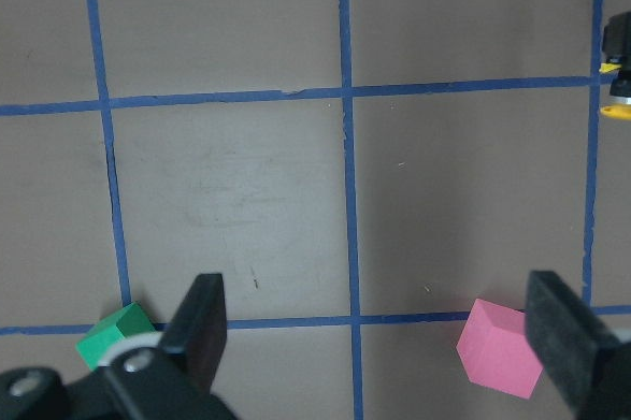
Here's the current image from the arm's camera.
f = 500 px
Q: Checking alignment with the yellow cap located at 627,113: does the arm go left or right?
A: right
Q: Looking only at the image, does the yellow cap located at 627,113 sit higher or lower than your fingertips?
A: higher
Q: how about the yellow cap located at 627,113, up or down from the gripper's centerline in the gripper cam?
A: up
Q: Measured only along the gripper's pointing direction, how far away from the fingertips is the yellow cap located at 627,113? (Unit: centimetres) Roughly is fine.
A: 21 cm
